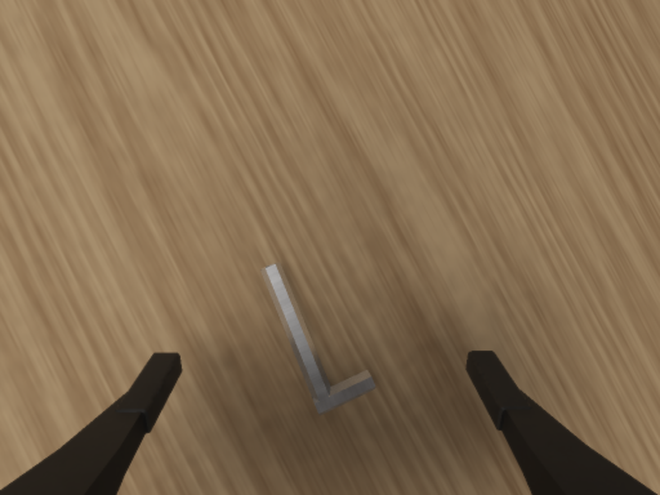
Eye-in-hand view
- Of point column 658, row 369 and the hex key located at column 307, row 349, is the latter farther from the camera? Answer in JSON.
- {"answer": false}
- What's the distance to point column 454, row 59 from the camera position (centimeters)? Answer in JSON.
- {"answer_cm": 18.1}
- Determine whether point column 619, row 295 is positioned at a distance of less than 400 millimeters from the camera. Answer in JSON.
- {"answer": true}
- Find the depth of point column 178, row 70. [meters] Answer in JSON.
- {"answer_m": 0.162}
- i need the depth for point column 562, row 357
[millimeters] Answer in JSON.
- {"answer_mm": 175}
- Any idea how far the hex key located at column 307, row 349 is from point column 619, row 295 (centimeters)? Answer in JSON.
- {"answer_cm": 14.3}
